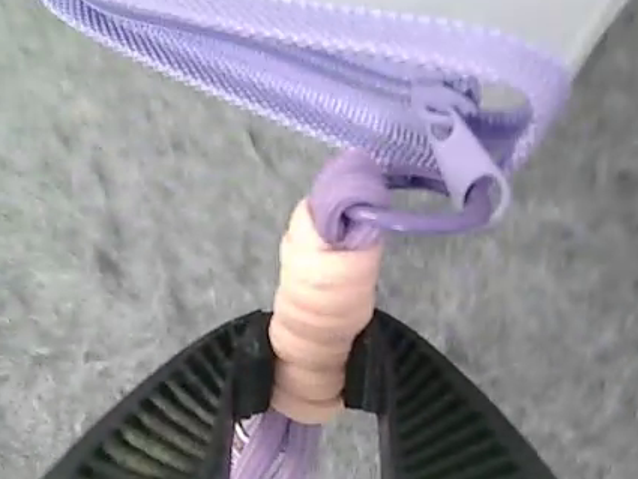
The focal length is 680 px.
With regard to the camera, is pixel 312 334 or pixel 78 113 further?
pixel 78 113

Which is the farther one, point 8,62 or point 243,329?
point 8,62

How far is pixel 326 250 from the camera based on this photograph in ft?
0.372

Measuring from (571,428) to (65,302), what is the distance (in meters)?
0.195

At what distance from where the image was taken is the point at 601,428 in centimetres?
23.9

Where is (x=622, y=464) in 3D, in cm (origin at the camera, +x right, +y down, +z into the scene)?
(10.5, 7.8, 23.8)

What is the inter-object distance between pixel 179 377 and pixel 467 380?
0.151 ft

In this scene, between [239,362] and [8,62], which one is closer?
[239,362]

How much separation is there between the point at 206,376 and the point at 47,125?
7.87 inches

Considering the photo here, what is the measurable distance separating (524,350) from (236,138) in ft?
0.438

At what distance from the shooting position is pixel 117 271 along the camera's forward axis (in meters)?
0.269

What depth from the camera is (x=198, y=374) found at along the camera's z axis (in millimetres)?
112

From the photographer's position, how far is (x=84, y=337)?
27.0 cm

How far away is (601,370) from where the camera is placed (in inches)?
9.46

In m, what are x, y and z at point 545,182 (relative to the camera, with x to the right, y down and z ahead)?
(0.083, -0.021, 0.247)

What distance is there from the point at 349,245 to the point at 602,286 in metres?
0.162

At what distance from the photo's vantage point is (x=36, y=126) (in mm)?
277

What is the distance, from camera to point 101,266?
0.270 m

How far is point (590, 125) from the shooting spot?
24.6 cm

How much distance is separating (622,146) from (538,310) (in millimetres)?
67

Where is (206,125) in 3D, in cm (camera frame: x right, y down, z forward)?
(-4.4, -4.5, 26.7)
